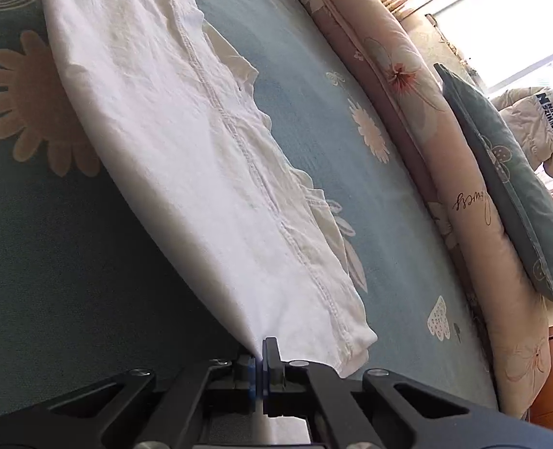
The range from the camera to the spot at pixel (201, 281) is 145 mm.
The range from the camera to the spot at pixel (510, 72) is 1916 mm.
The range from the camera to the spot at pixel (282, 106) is 440 mm.
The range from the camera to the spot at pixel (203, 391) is 82 mm.
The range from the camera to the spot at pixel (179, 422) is 62 mm.
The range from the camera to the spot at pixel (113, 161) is 135 mm.
